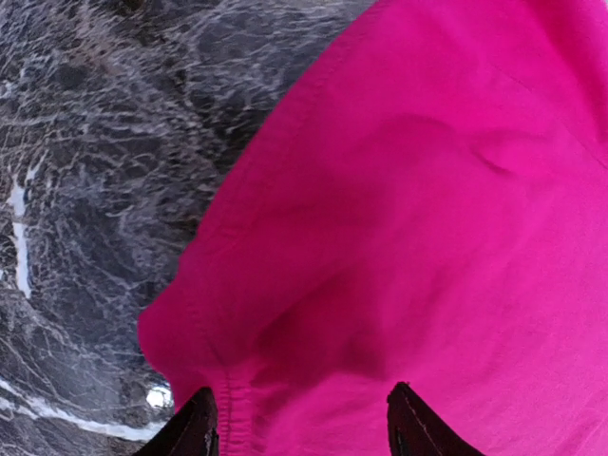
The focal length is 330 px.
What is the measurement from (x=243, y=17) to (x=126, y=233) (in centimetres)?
7.6

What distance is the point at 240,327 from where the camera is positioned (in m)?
0.094

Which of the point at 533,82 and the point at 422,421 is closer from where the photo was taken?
the point at 422,421

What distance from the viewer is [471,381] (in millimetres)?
112

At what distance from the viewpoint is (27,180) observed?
8.2 cm

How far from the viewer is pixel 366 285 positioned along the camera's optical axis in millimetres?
98

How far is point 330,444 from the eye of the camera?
0.344ft

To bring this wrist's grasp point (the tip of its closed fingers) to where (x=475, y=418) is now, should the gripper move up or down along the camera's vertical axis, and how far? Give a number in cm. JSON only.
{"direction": "down", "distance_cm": 3.3}

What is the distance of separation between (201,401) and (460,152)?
0.364 ft

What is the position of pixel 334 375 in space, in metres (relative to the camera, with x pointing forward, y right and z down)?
(0.099, 0.013, 0.048)

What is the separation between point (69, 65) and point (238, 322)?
3.96 inches

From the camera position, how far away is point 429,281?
101 mm

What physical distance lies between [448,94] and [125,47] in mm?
105

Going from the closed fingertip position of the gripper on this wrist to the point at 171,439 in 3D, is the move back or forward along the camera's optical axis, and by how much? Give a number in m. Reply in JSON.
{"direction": "back", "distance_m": 0.031}

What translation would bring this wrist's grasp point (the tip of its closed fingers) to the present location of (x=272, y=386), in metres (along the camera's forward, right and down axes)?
(0.005, -0.010, -0.003)

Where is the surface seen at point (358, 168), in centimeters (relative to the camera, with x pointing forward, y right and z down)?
(9.3, 1.8, -1.8)

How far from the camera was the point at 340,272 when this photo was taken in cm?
9.7

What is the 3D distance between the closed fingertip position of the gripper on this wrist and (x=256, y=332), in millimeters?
27

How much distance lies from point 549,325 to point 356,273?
0.352 feet

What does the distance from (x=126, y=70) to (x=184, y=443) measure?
0.105 m

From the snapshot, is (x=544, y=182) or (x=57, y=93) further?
(x=544, y=182)

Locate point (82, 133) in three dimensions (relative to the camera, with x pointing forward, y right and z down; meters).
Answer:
(0.083, -0.066, -0.030)

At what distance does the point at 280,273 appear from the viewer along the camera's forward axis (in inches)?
3.70

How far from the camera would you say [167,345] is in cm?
9.2
